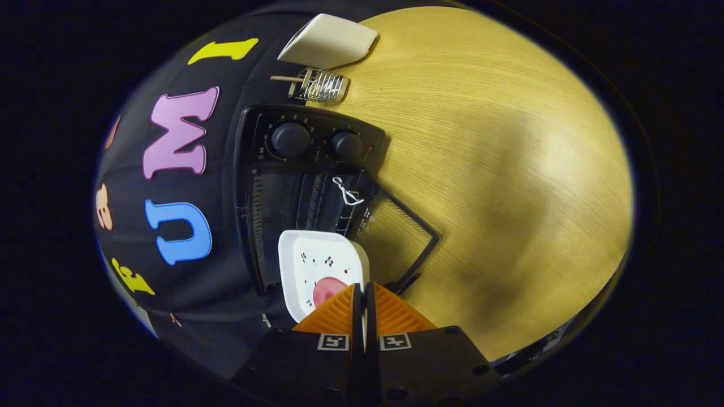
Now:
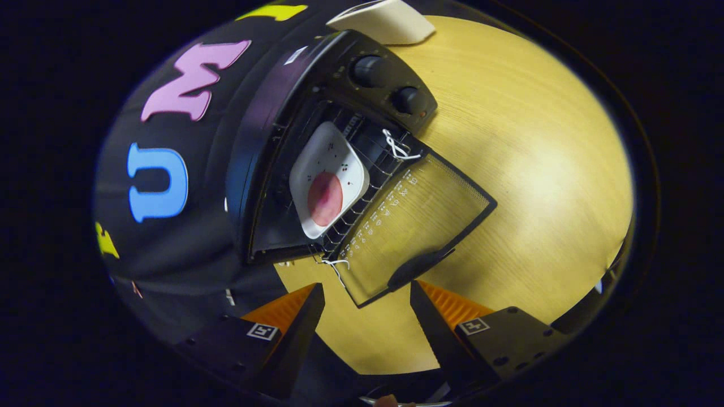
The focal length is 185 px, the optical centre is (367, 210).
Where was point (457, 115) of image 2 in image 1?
[407, 135]
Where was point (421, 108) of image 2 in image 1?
[357, 149]
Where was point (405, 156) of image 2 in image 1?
[355, 201]
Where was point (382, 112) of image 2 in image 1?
[325, 164]
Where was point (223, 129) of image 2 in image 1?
[227, 175]
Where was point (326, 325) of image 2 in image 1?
hidden
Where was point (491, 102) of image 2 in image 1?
[439, 111]
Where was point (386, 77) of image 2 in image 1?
[302, 141]
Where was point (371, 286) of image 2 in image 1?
hidden
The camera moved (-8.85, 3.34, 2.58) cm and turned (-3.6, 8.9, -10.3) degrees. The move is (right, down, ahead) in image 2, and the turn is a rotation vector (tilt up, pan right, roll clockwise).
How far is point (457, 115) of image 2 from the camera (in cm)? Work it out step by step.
Same point in image 1: (407, 135)
Lens distortion: too large to triangulate
Depth ≈ 21.1 cm
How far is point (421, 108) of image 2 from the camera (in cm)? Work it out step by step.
Same point in image 1: (357, 149)
Lens distortion: too large to triangulate
Depth ≈ 17.4 cm
